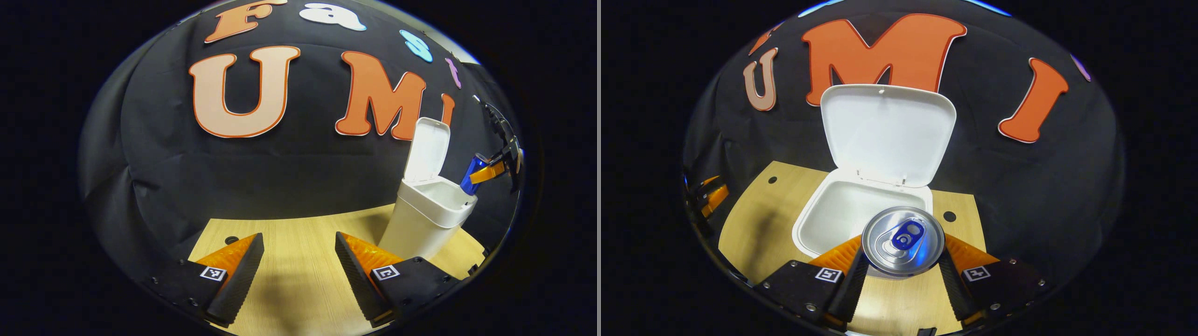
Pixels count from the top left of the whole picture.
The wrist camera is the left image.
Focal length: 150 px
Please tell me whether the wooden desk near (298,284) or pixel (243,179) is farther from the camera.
Pixel (243,179).
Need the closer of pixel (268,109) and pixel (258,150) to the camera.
Pixel (268,109).
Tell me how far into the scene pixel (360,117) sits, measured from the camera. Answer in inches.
16.2 inches.
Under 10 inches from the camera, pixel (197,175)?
Nope.
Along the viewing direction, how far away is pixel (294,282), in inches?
13.0 inches.
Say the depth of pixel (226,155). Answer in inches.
16.8 inches.
